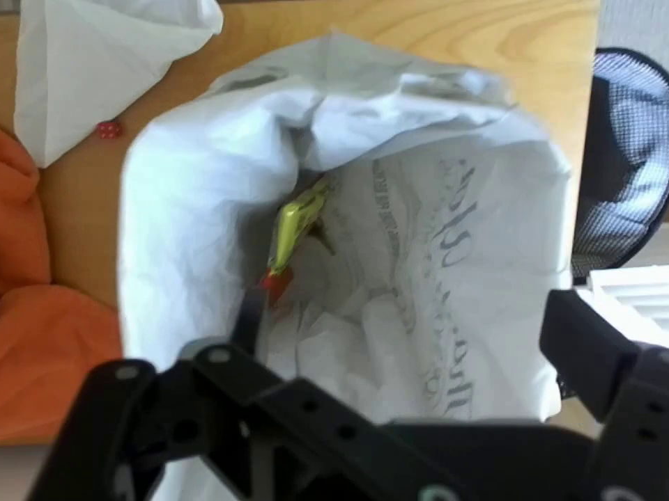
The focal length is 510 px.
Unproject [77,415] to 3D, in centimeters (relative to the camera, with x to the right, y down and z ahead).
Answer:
(-4.7, 3.0, 9.2)

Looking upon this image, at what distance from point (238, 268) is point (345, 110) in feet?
0.721

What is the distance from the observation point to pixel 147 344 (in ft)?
0.844

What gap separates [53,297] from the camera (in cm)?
50.9

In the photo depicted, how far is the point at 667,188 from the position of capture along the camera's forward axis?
957mm

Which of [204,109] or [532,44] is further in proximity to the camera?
[532,44]

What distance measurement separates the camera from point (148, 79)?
0.471 m

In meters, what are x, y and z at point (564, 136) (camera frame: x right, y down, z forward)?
(0.232, -0.115, 0.530)

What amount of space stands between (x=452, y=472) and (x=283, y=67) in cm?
20.9

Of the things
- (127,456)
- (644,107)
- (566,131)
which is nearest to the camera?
(127,456)

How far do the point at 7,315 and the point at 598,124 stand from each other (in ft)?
3.167

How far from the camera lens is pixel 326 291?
49.6cm

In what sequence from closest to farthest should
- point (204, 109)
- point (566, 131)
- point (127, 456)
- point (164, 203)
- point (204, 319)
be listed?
1. point (127, 456)
2. point (204, 109)
3. point (164, 203)
4. point (204, 319)
5. point (566, 131)

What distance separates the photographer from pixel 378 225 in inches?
17.93

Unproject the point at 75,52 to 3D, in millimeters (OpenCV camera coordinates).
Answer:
(-234, -179, 452)

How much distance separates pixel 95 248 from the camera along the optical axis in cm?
52.7

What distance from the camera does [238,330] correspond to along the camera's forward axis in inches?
5.03

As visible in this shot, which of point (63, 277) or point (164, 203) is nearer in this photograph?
point (164, 203)

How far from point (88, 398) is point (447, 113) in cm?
17.8

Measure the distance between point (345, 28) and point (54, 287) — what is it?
0.389m

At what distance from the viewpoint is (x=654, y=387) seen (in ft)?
0.330

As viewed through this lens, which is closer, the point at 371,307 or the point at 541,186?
the point at 541,186

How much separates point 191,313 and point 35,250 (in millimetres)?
282
